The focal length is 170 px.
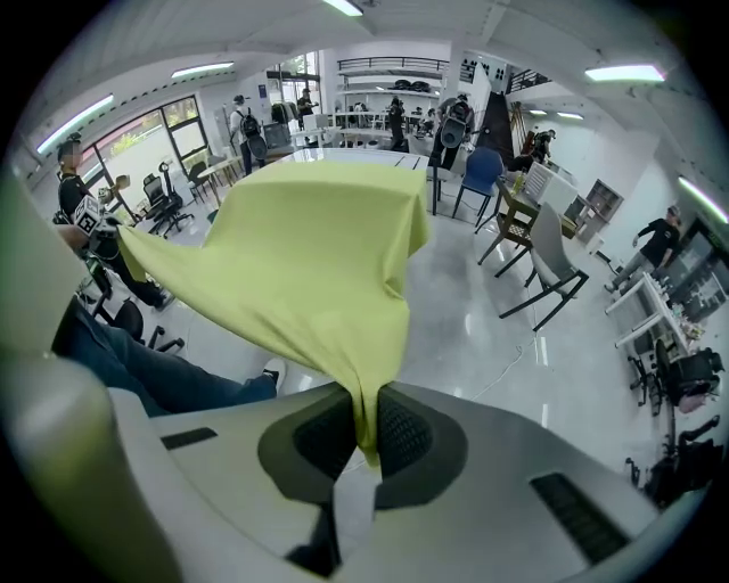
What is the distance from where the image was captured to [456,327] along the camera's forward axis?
1.31 m

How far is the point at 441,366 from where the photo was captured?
114.1 centimetres

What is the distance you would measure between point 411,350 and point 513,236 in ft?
4.78

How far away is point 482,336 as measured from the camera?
49.16 inches

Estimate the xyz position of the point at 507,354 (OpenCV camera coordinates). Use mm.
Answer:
(1152, 484, 1141)

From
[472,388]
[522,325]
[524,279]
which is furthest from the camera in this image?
[524,279]

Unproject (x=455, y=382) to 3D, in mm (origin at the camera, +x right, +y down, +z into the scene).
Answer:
(624, 606, 1063)

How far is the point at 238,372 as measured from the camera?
1.06 m

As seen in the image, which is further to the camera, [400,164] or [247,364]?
[247,364]

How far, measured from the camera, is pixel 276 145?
502.9cm

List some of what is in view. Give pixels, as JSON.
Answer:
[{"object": "tablecloth", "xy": [308, 252]}]

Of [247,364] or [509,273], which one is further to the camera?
[509,273]

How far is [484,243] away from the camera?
1.93 m

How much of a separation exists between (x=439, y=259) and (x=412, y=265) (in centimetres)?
33.0

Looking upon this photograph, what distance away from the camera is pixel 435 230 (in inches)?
80.27

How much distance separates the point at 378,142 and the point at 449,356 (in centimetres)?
469.6

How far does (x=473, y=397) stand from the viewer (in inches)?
38.80

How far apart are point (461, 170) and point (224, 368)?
5878 mm
